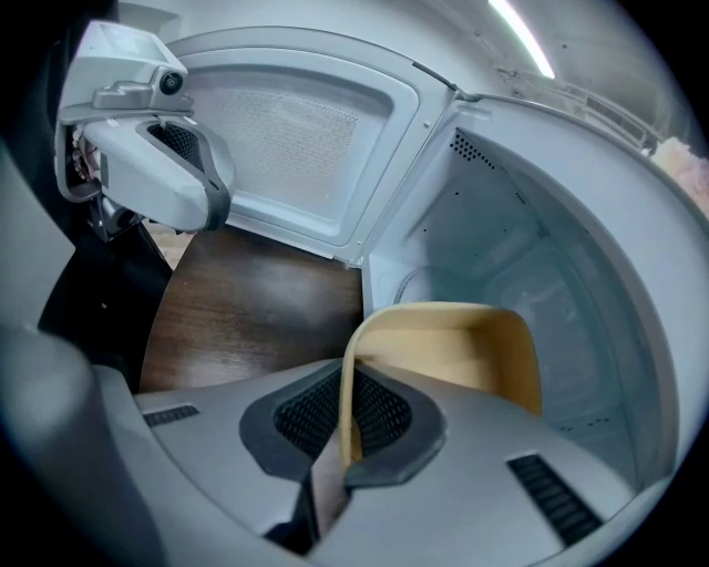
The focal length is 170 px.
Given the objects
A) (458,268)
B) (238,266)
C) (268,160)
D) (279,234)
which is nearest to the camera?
(268,160)

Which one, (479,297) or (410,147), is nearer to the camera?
(410,147)

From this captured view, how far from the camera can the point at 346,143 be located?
0.447 feet

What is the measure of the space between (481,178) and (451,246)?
4.75 inches

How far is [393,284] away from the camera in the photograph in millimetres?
220

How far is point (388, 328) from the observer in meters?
0.128

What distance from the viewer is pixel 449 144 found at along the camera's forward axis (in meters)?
0.111

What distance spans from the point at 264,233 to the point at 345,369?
21.5 centimetres

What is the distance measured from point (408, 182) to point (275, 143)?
0.145m

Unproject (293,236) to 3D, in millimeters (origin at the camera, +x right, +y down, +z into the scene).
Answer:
(-86, -60, 223)

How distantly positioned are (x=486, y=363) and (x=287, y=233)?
11.07 inches

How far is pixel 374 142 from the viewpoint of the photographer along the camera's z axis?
0.431 ft

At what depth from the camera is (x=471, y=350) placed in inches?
5.28

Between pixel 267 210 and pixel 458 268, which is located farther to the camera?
pixel 458 268

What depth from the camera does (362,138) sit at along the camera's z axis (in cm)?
13.1

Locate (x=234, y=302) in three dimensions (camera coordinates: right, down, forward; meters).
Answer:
(-0.142, 0.028, 0.173)

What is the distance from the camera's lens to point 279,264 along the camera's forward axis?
0.727ft
